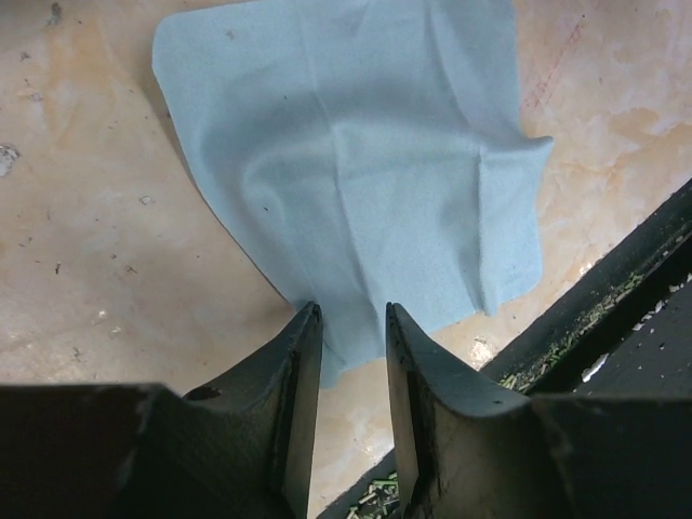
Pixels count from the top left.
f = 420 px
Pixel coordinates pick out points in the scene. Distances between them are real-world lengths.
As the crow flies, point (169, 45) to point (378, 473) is seven inches.
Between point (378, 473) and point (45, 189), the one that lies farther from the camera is point (378, 473).
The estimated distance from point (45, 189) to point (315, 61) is four inches.
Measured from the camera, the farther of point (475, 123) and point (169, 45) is point (475, 123).
